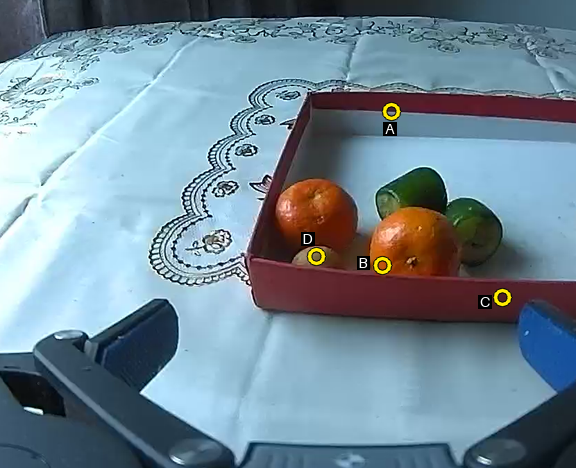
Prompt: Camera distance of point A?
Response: 14.6 inches

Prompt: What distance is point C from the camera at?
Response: 8.6 inches

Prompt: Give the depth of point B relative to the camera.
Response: 9.3 inches

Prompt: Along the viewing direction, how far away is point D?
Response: 9.7 inches

